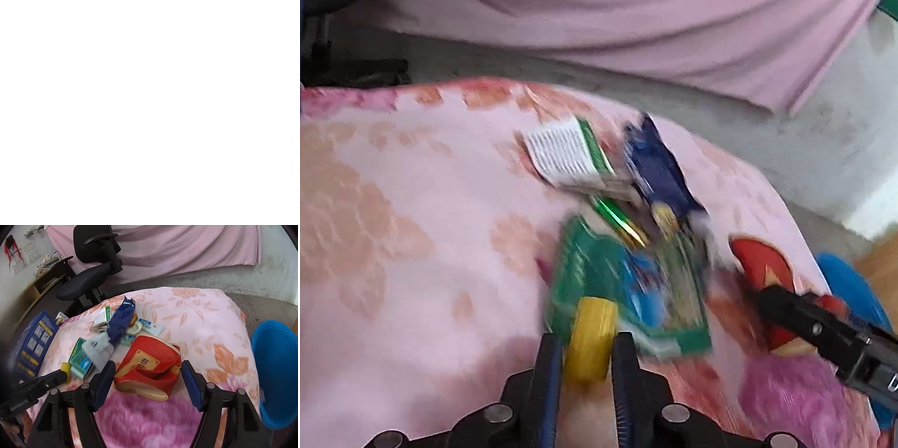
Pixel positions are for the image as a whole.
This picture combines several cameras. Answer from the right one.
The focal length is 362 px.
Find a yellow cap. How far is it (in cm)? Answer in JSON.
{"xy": [591, 346], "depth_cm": 11.4}
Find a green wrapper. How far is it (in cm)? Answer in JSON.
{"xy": [627, 291], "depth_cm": 15.9}
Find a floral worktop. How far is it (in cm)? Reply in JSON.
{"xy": [376, 268], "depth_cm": 11.5}
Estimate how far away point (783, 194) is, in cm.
163.2
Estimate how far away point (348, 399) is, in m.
0.085
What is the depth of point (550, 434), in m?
0.070
